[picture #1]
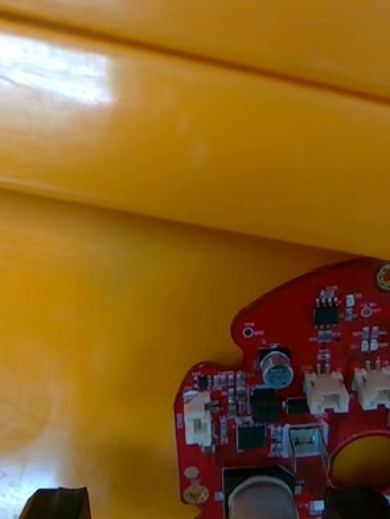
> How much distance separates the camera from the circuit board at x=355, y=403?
116 millimetres
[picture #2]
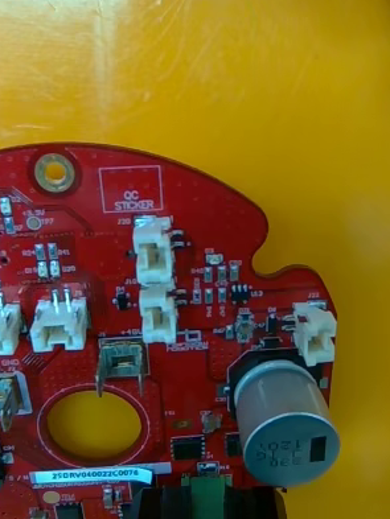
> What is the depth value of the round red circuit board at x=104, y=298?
90 millimetres
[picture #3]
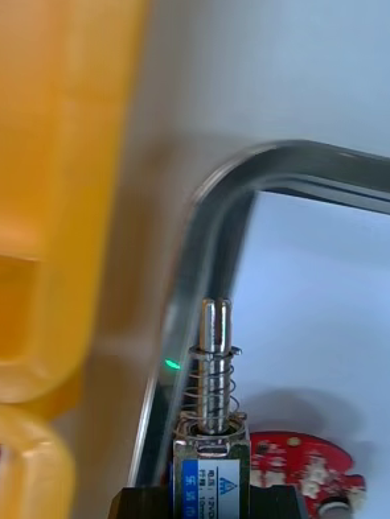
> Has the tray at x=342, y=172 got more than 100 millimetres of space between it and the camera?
Yes
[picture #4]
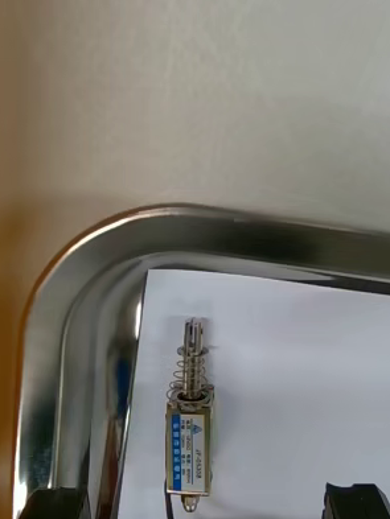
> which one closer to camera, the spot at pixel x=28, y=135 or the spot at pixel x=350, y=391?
The spot at pixel x=28, y=135
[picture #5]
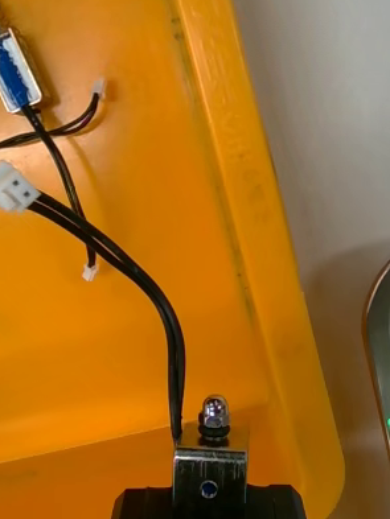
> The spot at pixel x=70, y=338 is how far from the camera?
250 millimetres
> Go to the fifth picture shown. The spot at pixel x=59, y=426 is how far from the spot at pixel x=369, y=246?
174 millimetres
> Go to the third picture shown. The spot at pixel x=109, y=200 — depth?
137 millimetres
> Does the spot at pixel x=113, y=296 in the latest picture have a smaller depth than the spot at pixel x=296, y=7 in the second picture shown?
No
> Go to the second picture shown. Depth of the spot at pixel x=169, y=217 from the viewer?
86 millimetres
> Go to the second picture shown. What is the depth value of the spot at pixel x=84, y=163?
82 millimetres
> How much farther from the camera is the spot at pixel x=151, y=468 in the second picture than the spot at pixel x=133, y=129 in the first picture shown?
54 millimetres
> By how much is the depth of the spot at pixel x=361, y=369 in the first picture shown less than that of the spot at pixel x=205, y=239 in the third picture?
68 millimetres
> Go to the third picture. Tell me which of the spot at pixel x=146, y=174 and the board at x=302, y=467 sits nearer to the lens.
The spot at pixel x=146, y=174
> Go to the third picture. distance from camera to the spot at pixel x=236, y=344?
227 millimetres
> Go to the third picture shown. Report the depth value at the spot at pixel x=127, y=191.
204 millimetres
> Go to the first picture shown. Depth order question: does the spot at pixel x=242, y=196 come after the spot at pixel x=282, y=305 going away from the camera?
No
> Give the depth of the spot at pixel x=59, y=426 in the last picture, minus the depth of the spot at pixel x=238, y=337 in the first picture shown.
151 millimetres
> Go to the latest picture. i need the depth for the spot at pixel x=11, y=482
254 millimetres
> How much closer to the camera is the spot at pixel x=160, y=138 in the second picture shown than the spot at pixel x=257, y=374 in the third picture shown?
139 millimetres
